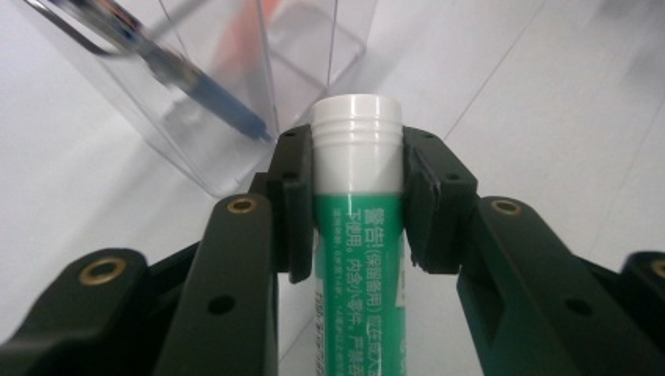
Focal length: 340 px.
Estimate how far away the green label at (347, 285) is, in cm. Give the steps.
True size ≈ 2.0 cm
Edges: (317, 286), (402, 284)
Size in the image = sqrt((402 - 317)^2 + (286 - 284)^2) = 85 px
Distance = focal length * true size / size in the image = 340 * 2.0 / 85 = 8.0 cm
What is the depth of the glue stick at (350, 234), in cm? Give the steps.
True size ≈ 1.9 cm
Edges: (320, 235), (400, 234)
Size in the image = sqrt((400 - 320)^2 + (235 - 234)^2) = 80 px
Distance = focal length * true size / size in the image = 340 * 1.9 / 80 = 8.1 cm
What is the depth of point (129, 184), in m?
0.167
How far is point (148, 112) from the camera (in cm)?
9.2
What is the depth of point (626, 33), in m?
0.224
